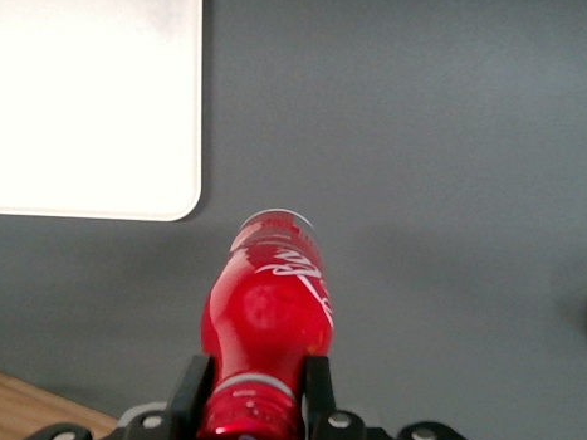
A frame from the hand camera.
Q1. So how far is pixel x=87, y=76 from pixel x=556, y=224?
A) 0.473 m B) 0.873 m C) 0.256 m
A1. A

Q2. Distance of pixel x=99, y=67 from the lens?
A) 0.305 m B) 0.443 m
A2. B

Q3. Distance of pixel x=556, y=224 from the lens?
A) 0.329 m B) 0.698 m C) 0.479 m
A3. C

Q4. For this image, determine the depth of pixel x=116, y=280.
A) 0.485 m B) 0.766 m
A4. A

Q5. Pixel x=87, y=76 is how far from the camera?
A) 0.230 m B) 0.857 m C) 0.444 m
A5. C

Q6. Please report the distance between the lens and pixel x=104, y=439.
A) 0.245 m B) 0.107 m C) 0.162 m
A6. B

